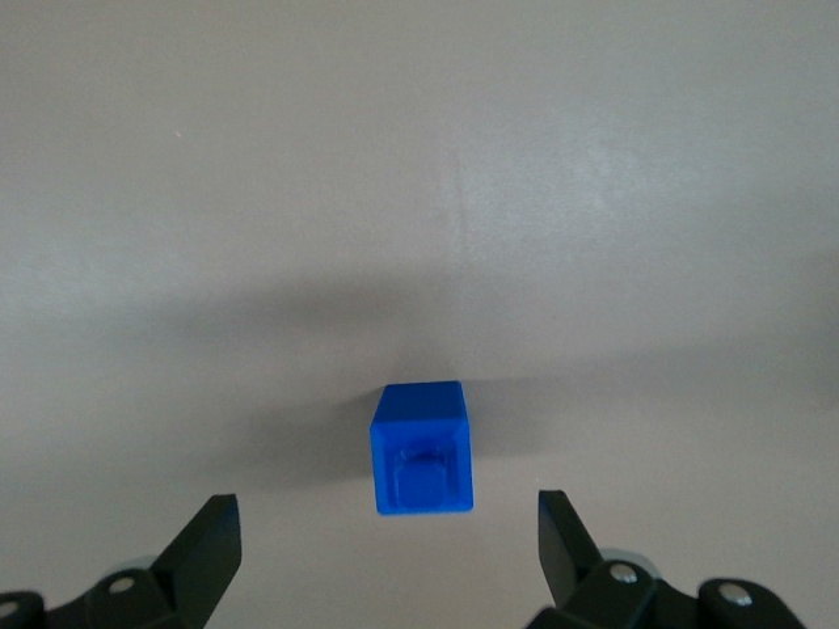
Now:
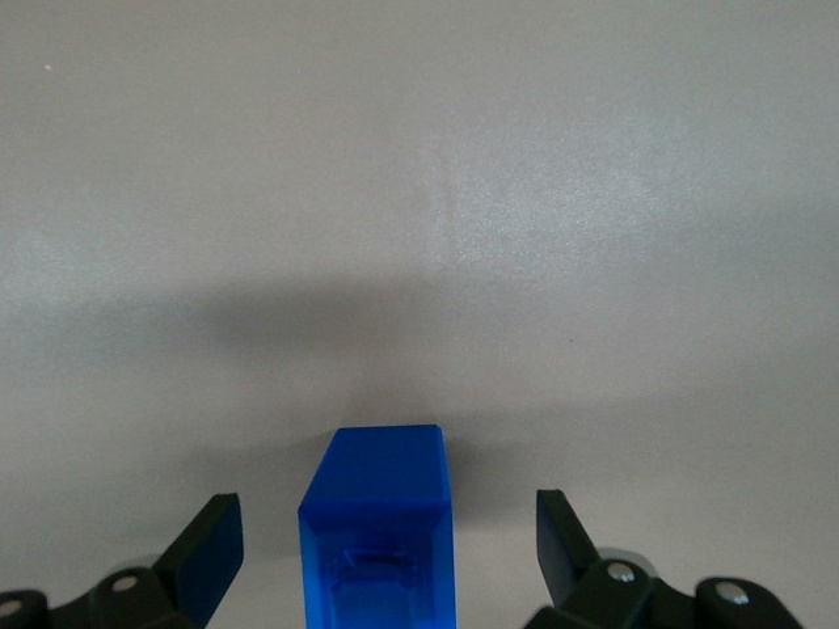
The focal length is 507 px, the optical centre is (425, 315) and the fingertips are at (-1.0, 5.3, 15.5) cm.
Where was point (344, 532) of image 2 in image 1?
[400, 439]
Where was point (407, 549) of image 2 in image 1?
[440, 450]
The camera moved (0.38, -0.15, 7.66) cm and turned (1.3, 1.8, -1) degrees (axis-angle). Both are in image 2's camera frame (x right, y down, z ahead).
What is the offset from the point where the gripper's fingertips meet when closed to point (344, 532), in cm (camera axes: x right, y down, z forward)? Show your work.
Same point in image 1: (400, 439)
Lens distortion: small
With the camera's turn undone = (400, 439) rotated by (-1.3, -1.8, 1) degrees = (382, 451)
Parallax in y = 451 − 532 = -81 px
Pixels from centre = 451 − 315 = 136 px
Depth = (focal length × move down − pixels from centre × move ahead) / parallax = (507 × (-0.15) − 136 × 7.66) / (-81) = (-76.05 − 1041.76) / (-81) = -1117.81 / (-81) = 13.8 cm
Right of the camera = (x − centre x) × depth / focal length = (344 − 425) × 13.8 / 507 = -2.2 cm
Down from the camera = (y − centre y) × depth / focal length = (532 − 315) × 13.8 / 507 = 5.9 cm
Offset = (right, down, depth) − fingertips = (-2.2, 5.9, 13.8) − (-1.0, 5.3, 15.5) = (-1.2, 0.6, -1.7) cm
Between the fingers? yes
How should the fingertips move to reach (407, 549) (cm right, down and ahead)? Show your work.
Same point in image 1: (440, 450)
Lens distortion: small
With the camera's turn undone = (440, 450) rotated by (-1.3, -1.8, 1) degrees = (422, 462)
Parallax in y = 462 − 549 = -87 px
Pixels from centre = 462 − 315 = 147 px
Depth = (focal length × move down − pixels from centre × move ahead) / parallax = (507 × (-0.15) − 147 × 7.66) / (-87) = (-76.05 − 1126.02) / (-87) = -1202.07 / (-87) = 13.8 cm
Right of the camera = (x − centre x) × depth / focal length = (407 − 425) × 13.8 / 507 = -0.5 cm
Down from the camera = (y − centre y) × depth / focal length = (549 − 315) × 13.8 / 507 = 6.4 cm
Offset = (right, down, depth) − fingertips = (-0.5, 6.4, 13.8) − (-1.0, 5.3, 15.5) = (0.5, 1.1, -1.7) cm
Between the fingers? yes
